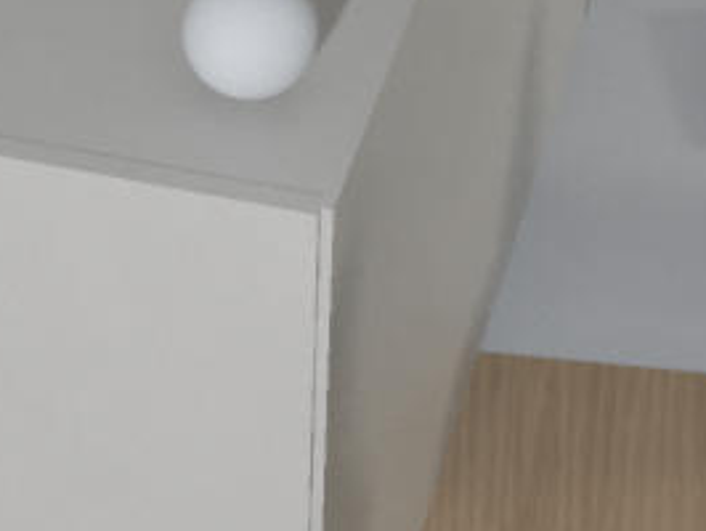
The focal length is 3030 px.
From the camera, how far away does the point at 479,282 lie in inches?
47.94

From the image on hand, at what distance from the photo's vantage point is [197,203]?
85.8 centimetres

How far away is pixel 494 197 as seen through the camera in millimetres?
1217

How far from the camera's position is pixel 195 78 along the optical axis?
894 millimetres

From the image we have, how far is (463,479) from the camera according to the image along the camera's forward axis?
120.7 cm

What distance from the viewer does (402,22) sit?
3.011 feet

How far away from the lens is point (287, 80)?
0.873 metres
